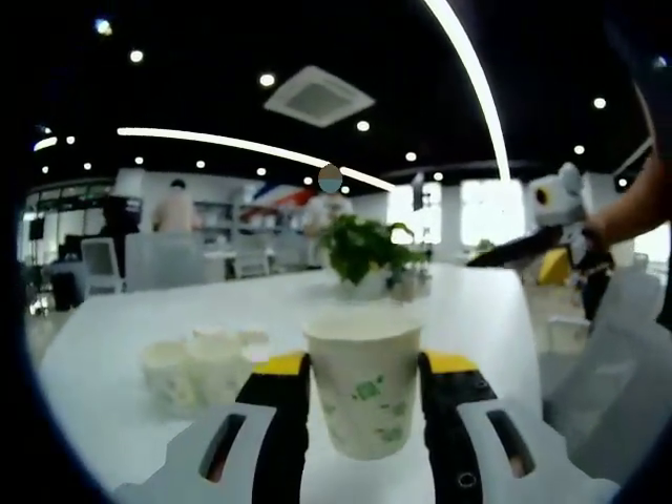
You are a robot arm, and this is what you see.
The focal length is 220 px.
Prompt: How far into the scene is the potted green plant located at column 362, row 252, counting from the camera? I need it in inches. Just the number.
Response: 28.6

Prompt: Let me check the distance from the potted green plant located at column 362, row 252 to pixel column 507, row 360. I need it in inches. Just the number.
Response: 20.9

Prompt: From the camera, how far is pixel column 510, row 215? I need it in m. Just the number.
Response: 4.385

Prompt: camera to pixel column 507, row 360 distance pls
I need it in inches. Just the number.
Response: 12.1

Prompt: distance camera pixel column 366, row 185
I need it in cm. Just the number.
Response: 626.0

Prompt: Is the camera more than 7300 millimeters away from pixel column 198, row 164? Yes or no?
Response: no

